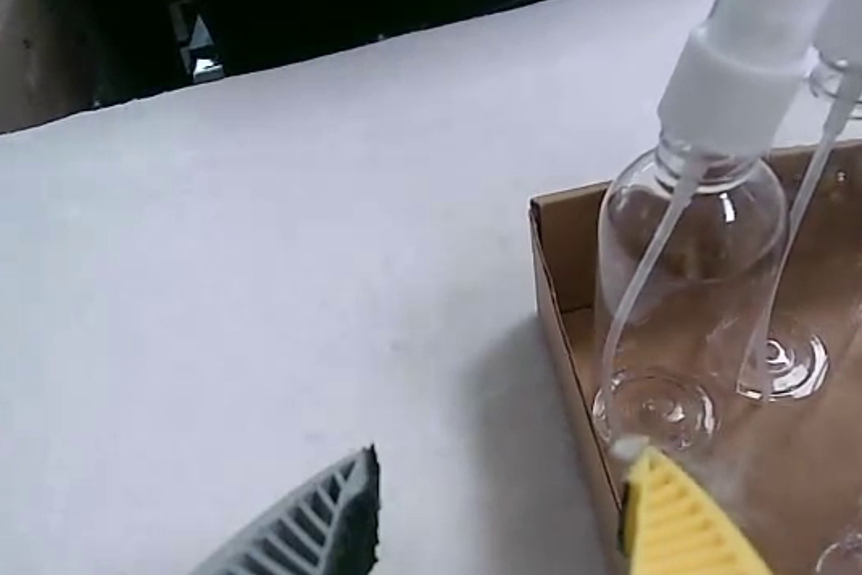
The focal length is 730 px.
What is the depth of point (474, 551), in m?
0.213
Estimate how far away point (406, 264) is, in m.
0.296
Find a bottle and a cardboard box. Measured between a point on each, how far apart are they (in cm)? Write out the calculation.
Bottle: pixel (693, 244), depth ≈ 17.5 cm
Cardboard box: pixel (564, 218), depth ≈ 23.5 cm
Offset across the image ≈ 2.7 cm
Depth offset = 23.5 - 17.5 = 6.0 cm
Total distance = sqrt(offset across the image^2 + depth offset^2) = sqrt(2.7^2 + 6.0^2) = 6.6 cm
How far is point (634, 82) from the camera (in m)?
0.355
